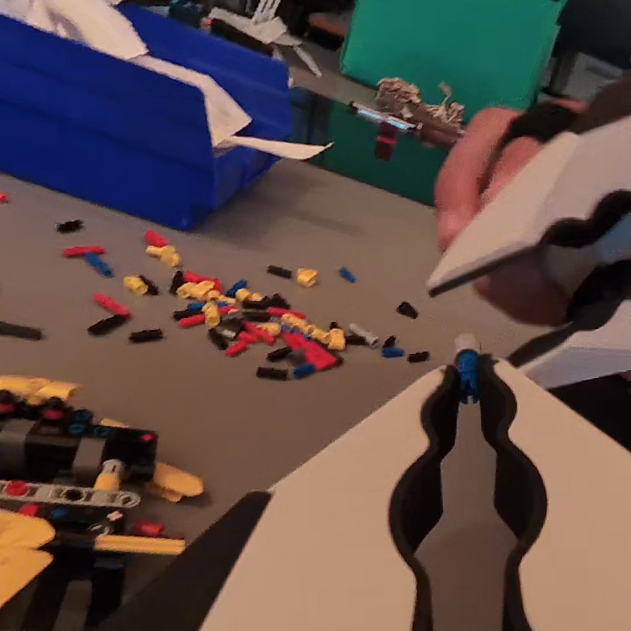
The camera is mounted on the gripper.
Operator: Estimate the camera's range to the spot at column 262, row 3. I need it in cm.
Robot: Roughly 155.3 centimeters from the viewpoint.
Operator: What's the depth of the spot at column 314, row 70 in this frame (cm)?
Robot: Roughly 140.6 centimeters.
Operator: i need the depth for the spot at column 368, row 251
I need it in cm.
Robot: That's 59.3 centimeters.
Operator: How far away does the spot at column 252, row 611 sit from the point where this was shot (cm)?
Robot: The camera is 7.6 centimeters from the spot at column 252, row 611.
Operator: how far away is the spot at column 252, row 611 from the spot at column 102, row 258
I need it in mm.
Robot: Just about 406 millimeters.
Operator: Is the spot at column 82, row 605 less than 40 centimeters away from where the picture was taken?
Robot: yes
